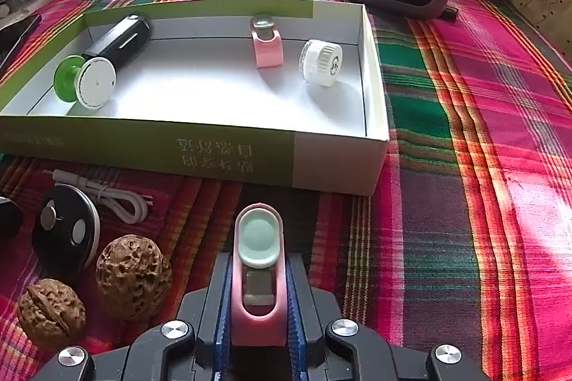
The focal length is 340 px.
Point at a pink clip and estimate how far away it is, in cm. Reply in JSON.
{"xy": [255, 327], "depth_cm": 9.9}
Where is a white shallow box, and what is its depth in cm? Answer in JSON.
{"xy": [194, 105], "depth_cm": 19.9}
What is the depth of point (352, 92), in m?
0.197
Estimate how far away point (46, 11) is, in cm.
40.0
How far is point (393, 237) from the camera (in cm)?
13.6
